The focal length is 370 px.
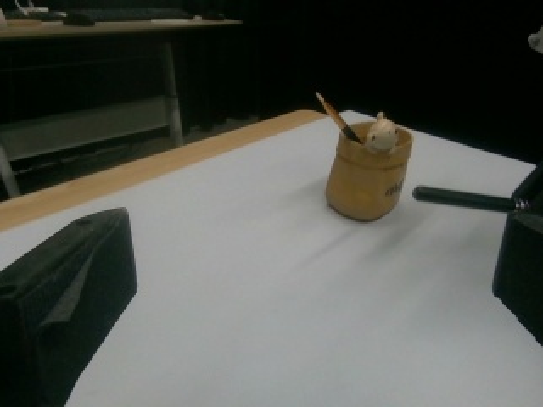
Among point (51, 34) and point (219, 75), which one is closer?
point (51, 34)

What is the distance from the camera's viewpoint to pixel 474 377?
0.228m

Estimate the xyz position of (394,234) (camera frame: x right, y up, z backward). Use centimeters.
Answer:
(11.9, -3.0, -35.4)

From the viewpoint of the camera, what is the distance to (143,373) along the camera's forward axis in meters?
0.225

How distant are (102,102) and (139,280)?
1530 mm

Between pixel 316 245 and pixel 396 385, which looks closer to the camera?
pixel 396 385

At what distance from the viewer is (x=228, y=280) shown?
0.295 meters

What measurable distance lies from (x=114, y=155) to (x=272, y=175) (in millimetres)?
1779

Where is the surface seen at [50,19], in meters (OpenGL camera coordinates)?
(-0.707, 0.588, -1.180)

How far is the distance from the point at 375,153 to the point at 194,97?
5.724 feet

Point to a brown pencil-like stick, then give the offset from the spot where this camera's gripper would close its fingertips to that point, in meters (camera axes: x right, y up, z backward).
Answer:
(333, 116), offset (0.044, 0.086, -0.217)

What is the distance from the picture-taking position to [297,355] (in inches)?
9.40

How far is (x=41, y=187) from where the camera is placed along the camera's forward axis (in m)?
1.787

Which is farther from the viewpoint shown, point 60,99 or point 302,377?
point 60,99

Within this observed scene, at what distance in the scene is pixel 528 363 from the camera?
0.779 ft

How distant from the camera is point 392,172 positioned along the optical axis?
1.134ft

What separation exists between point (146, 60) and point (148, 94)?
5.86 inches

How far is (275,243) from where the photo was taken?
33.8 centimetres
